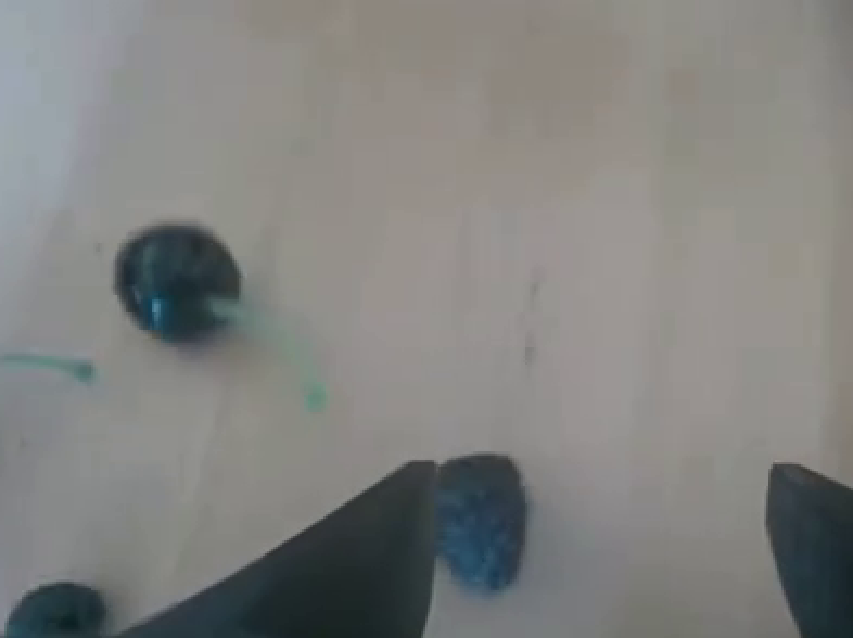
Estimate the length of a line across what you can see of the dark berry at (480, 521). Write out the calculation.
Actual size ≈ 2.9 cm
Endpoints: (480, 454), (480, 593)
Apparent size = 593 - 454 = 139 px
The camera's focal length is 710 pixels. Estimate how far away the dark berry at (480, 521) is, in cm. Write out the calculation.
Distance from the camera = focal length × actual size / apparent size = 710 × 2.9 / 139 = 14.8 cm
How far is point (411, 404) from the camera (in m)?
0.156
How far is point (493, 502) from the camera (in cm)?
13.7
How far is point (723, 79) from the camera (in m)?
0.189
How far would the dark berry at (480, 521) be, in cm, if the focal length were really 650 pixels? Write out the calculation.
Distance from the camera = focal length × actual size / apparent size = 650 × 2.9 / 139 = 13.6 cm
